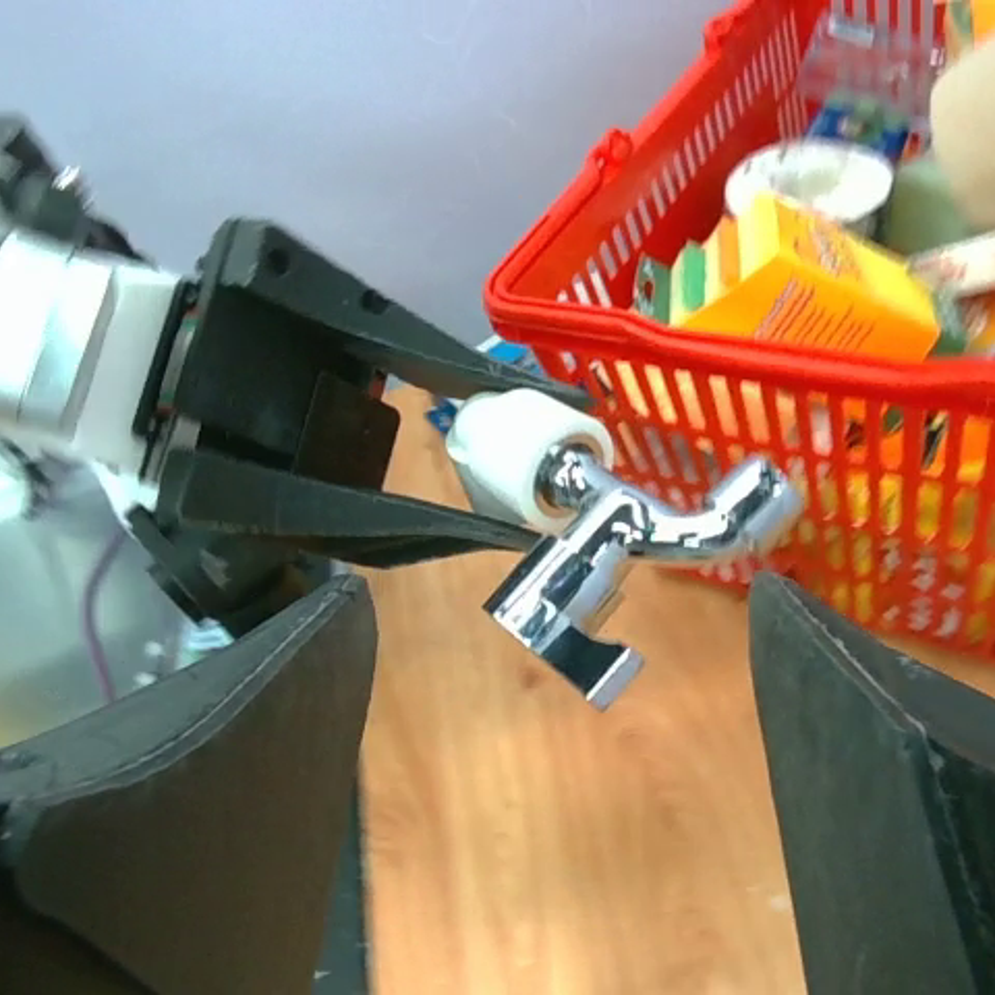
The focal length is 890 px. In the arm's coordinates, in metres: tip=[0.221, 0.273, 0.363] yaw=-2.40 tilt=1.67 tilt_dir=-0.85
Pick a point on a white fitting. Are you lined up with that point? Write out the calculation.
White fitting: at (515, 423)
Where the gripper would land, going straight down: below the image
Offset right in the image: about -0.023 m
Offset up in the image: about 0.119 m
Image right, in the arm's axes = (cos(yaw), sin(yaw)) = (cos(-2.40), sin(-2.40)) = (-0.737, -0.675)
Image up, in the arm's axes = (-sin(yaw), cos(yaw)) = (0.675, -0.737)
Move = offset right * image right + offset up * image up = -0.023 * (-0.737, -0.675) + 0.119 * (0.675, -0.737) = (0.097, -0.072) m
New position = tip + move = (0.221, 0.273) + (0.097, -0.072) = (0.318, 0.201) m
Distance to move = sqrt(0.097^2 + (-0.072)^2) = 0.121 m
Lined up (within 0.02 m)? 0.121 >= 0.02, so no
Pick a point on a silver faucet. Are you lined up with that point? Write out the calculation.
Silver faucet: at (556, 595)
Where the gripper would land, going straight down: below the image
Offset right in the image: about -0.012 m
Offset up in the image: about 0.058 m
Image right, in the arm's axes = (cos(yaw), sin(yaw)) = (cos(-2.40), sin(-2.40)) = (-0.737, -0.675)
Image up, in the arm's axes = (-sin(yaw), cos(yaw)) = (0.675, -0.737)
Move = offset right * image right + offset up * image up = -0.012 * (-0.737, -0.675) + 0.058 * (0.675, -0.737) = (0.048, -0.035) m
New position = tip + move = (0.221, 0.273) + (0.048, -0.035) = (0.269, 0.238) m
Distance to move = sqrt(0.048^2 + (-0.035)^2) = 0.059 m
Lined up (within 0.02 m)? 0.059 >= 0.02, so no
